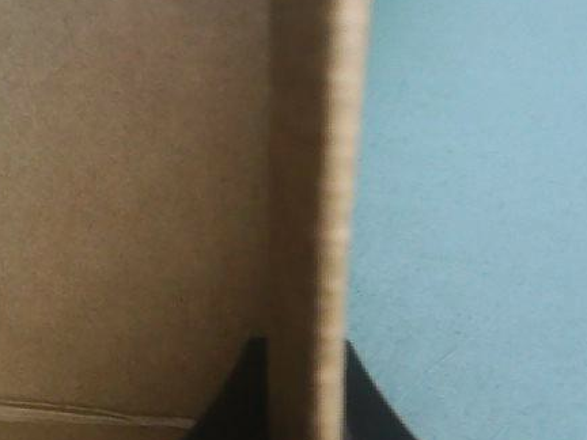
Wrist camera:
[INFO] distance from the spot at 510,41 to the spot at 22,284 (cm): 29.6
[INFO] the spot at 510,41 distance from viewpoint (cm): 37.1
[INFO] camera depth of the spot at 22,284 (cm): 17.6
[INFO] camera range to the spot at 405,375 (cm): 33.3
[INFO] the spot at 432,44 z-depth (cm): 36.9
